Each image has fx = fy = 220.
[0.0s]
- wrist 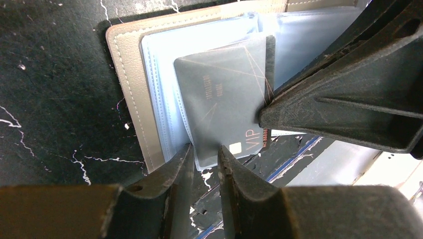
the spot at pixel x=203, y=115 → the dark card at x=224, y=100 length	15 millimeters
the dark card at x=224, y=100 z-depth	128 millimeters
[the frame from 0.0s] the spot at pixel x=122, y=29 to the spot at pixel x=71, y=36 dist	21 millimeters
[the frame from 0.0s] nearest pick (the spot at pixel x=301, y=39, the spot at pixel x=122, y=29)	the spot at pixel x=122, y=29
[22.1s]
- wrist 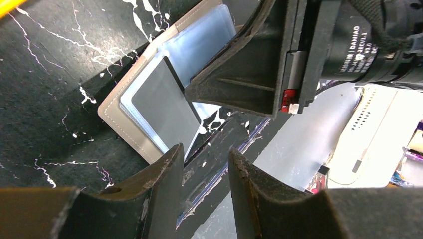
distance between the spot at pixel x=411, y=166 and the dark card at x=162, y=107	2920 millimeters
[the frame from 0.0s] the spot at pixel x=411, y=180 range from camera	576 millimeters
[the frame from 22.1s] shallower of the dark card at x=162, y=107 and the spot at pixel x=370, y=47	the spot at pixel x=370, y=47
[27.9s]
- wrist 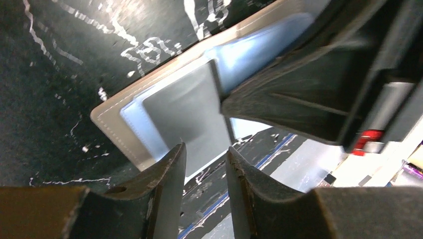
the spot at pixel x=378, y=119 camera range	113 millimeters
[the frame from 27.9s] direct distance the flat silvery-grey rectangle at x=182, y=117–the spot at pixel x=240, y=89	44 millimeters
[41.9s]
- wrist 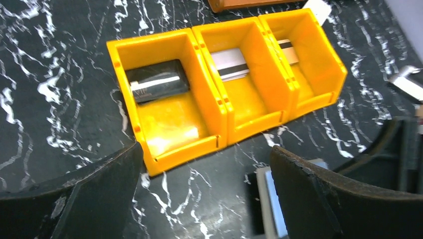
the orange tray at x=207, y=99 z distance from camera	315 millimeters
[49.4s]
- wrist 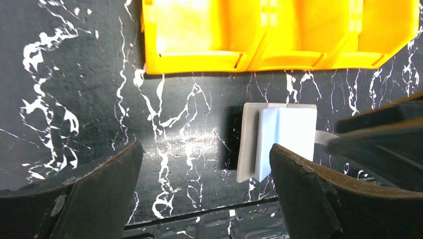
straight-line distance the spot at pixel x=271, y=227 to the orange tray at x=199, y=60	292 millimeters
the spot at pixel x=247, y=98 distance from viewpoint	308 millimeters
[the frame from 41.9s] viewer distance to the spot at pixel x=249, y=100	394 millimeters
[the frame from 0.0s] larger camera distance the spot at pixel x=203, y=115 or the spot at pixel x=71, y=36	the spot at pixel x=203, y=115
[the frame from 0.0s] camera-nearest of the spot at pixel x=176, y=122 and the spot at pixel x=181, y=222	the spot at pixel x=181, y=222
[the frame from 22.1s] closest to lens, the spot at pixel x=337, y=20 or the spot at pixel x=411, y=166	the spot at pixel x=337, y=20
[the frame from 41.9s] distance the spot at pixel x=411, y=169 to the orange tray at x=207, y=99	235 millimeters
